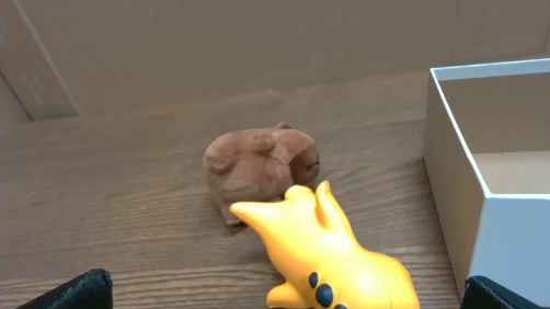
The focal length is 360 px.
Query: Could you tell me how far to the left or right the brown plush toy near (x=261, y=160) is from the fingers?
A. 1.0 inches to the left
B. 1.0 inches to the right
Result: A
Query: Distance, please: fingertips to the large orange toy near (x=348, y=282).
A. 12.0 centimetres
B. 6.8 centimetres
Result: A
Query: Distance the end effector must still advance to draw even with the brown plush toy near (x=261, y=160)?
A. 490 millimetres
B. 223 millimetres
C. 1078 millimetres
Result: B
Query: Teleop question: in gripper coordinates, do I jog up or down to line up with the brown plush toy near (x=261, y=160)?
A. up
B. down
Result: B
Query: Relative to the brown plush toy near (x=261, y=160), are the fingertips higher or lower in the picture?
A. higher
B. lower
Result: B
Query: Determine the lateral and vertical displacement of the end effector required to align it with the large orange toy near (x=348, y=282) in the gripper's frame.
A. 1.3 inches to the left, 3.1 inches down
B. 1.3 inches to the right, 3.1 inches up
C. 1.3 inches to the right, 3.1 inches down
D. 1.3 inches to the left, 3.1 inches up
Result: C
